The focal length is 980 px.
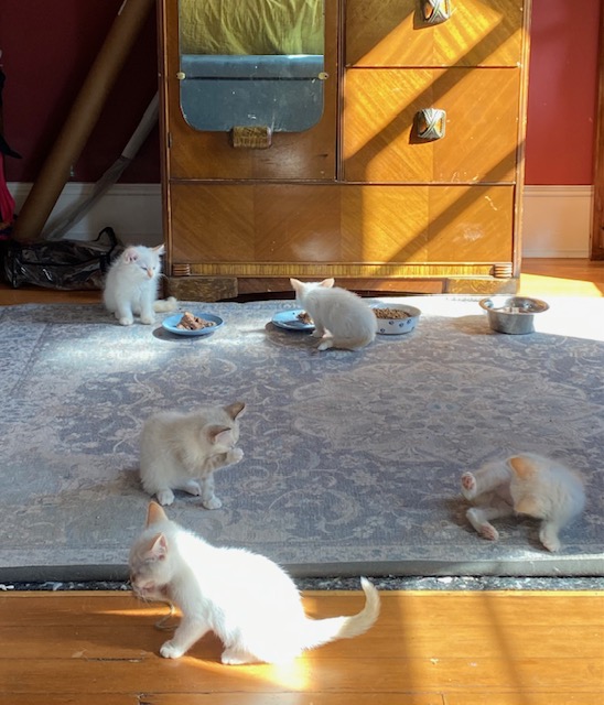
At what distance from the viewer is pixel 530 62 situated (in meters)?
4.86

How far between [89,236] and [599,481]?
11.0 ft

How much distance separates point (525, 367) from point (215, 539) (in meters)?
1.54

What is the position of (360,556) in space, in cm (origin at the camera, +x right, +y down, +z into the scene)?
(12, 43, 205)

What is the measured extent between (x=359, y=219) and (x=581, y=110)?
155cm

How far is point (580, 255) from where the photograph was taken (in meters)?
5.14

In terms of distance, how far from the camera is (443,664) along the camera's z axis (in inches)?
67.9

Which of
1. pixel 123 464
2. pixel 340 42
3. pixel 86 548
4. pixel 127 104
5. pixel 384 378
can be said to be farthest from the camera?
pixel 127 104

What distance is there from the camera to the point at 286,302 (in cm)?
427

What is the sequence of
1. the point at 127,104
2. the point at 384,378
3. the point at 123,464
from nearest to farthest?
1. the point at 123,464
2. the point at 384,378
3. the point at 127,104

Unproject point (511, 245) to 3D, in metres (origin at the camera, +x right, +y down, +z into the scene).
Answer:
(0.90, -0.46, 4.19)

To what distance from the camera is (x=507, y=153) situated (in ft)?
13.4

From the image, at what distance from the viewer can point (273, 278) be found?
4.21 meters

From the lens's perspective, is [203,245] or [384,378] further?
[203,245]

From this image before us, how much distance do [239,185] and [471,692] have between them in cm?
284

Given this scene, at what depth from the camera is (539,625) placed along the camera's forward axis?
184 cm

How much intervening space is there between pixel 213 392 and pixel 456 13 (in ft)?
6.47

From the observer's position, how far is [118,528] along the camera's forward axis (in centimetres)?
219

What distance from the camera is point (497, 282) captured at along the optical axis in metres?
4.19

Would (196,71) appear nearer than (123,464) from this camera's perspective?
No

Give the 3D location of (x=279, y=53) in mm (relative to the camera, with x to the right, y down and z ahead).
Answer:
(-92, -1224, 3990)

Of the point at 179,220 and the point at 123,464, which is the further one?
the point at 179,220

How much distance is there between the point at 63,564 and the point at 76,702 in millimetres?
436
